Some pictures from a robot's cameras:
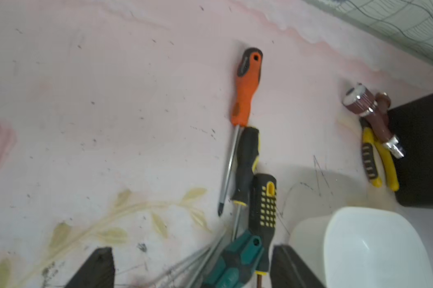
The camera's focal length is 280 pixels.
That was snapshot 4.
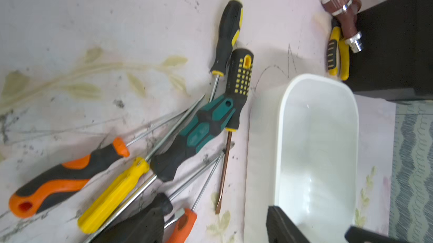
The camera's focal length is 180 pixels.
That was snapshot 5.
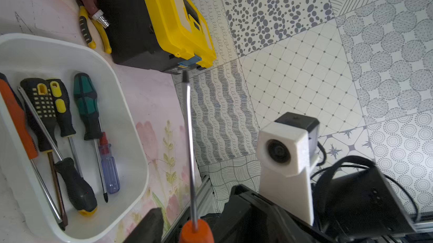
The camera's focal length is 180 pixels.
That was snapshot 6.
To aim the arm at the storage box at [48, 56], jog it 9.3 inches left and 1.9 inches up.
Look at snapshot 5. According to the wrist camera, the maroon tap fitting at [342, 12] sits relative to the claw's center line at 4.0 inches up.
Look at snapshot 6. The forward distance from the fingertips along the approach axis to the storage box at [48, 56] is 7.8 inches.
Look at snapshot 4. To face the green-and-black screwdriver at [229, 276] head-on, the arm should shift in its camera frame down.
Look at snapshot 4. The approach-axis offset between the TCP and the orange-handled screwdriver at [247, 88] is 9.9 inches.
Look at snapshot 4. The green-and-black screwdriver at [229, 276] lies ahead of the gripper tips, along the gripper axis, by 3.6 inches.
